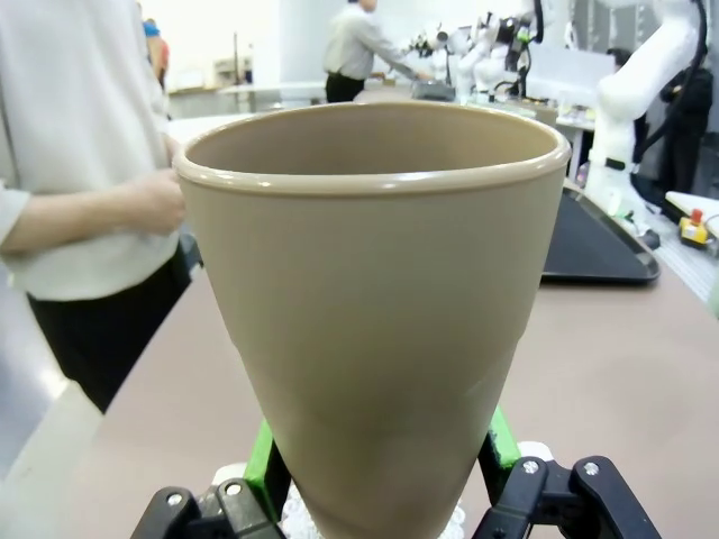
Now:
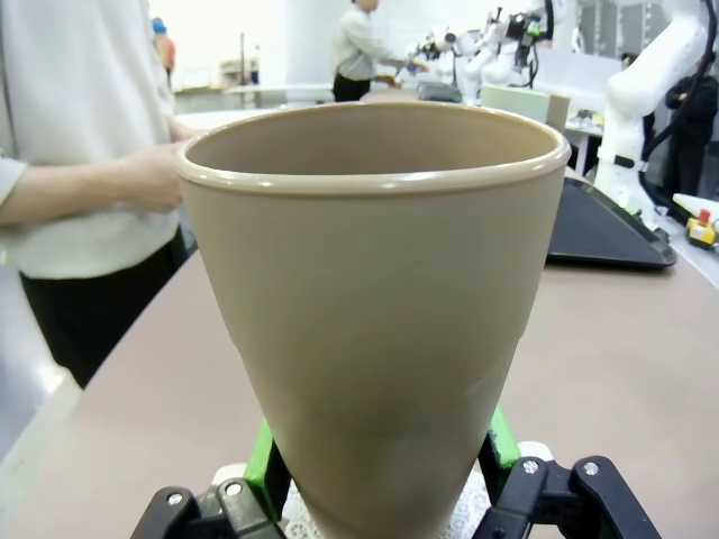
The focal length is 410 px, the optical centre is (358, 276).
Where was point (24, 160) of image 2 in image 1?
[26, 189]
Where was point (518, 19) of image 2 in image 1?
[508, 24]
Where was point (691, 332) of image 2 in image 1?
[670, 349]
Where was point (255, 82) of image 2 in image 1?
[249, 81]
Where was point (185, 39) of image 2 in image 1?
[179, 38]
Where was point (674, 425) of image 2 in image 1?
[644, 443]
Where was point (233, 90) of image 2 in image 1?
[227, 90]
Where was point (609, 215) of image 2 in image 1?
[597, 225]
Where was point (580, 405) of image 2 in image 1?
[554, 426]
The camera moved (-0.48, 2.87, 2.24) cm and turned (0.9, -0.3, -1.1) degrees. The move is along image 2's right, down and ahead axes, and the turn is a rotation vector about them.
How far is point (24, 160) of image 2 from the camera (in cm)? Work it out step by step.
Match in image 1: (26, 189)
Lens distortion: too large to triangulate
Depth by eye ≈ 35.5 cm
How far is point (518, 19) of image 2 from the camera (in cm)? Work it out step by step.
Match in image 1: (508, 24)
Lens distortion: too large to triangulate
Depth by eye ≈ 79.8 cm
